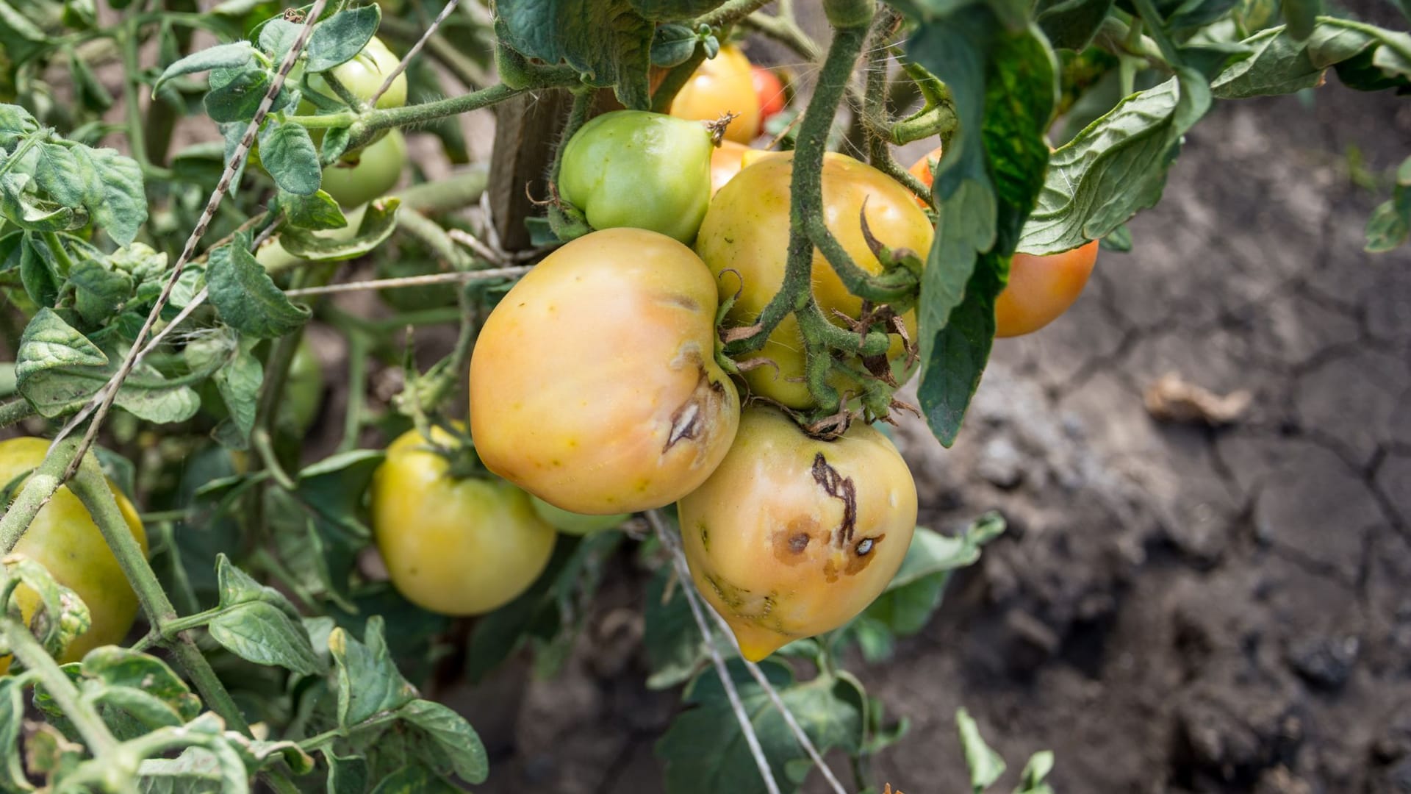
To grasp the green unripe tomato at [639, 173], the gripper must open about 4 centimetres.
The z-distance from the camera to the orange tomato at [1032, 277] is 42 centimetres.
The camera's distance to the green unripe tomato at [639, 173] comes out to 38 centimetres.
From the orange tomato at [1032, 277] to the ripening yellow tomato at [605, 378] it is 16 centimetres.
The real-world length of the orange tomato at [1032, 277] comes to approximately 7 centimetres.
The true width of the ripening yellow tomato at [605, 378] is 7 centimetres.
